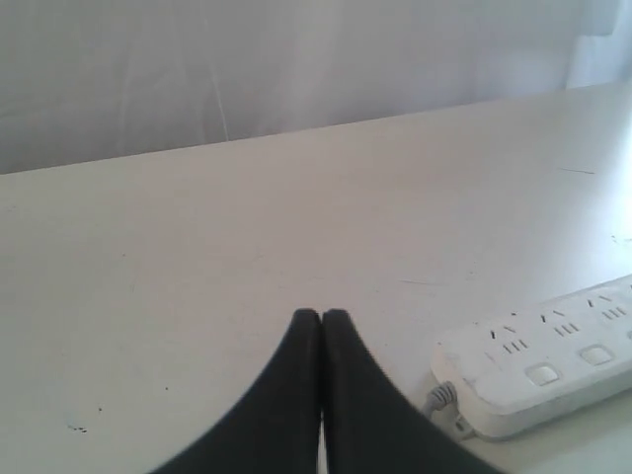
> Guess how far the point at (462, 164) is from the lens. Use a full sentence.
From the lens, the point at (462, 164) is about 613 millimetres away.
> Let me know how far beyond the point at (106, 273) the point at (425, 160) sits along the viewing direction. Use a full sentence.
The point at (425, 160) is more remote from the camera than the point at (106, 273) by 191 millimetres.
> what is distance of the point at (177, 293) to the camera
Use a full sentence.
The distance between the lens and the point at (177, 293) is 404 millimetres.
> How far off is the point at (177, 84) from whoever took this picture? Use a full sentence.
Measured from the camera, the point at (177, 84) is 649 millimetres away.
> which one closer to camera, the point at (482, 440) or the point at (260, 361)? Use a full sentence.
In this photo, of the point at (482, 440) and the point at (260, 361), the one closer to the camera is the point at (482, 440).
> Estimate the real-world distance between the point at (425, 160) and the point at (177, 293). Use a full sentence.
The point at (177, 293) lies at a distance from the point at (425, 160) of about 364 millimetres.
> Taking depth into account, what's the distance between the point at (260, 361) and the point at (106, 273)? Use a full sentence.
Between the point at (260, 361) and the point at (106, 273), the distance is 182 millimetres.
